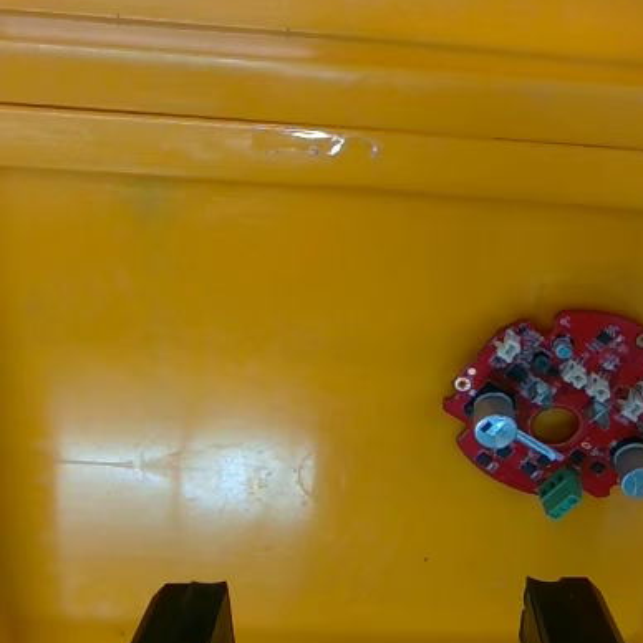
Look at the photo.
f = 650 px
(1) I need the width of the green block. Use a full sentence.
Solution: The green block measures 0.8 inches across.
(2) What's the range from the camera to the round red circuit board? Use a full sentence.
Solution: From the viewpoint of this photo, the round red circuit board is 9.6 inches away.
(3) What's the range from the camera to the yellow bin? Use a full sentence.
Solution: The camera sees the yellow bin at a depth of 6.3 inches.
